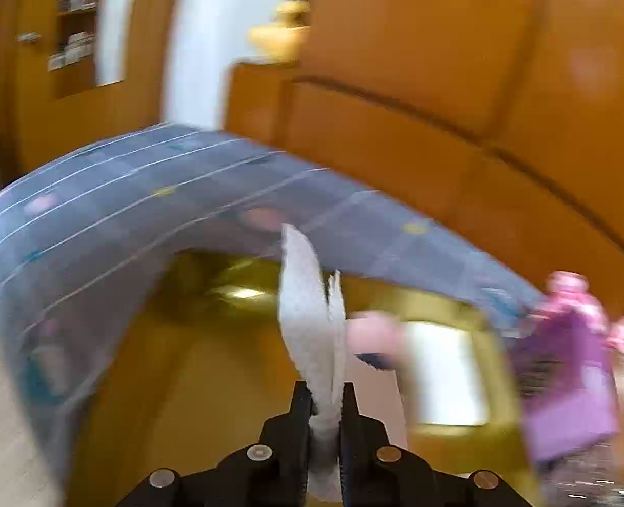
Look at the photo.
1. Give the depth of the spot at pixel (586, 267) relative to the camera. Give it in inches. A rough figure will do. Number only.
15
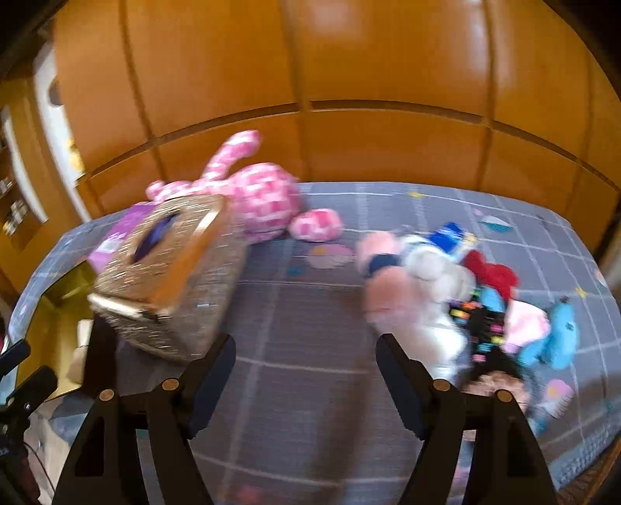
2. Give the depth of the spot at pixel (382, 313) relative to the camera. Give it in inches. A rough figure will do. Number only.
8
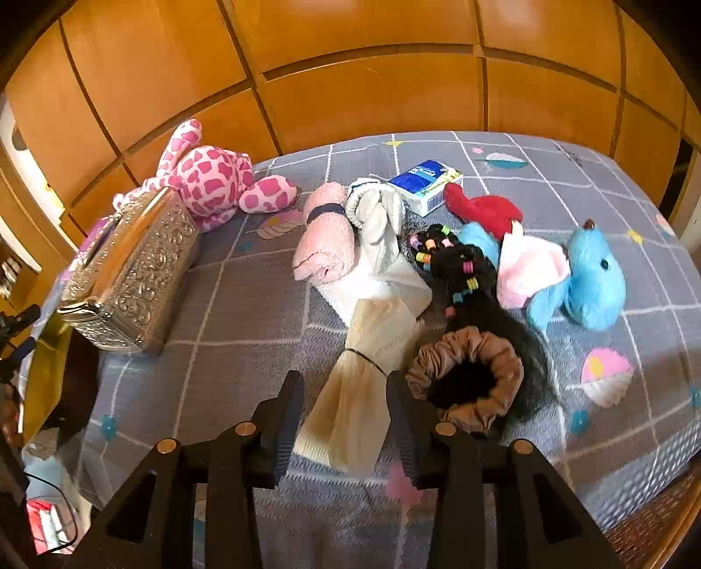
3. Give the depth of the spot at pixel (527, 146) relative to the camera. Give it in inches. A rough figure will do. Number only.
12
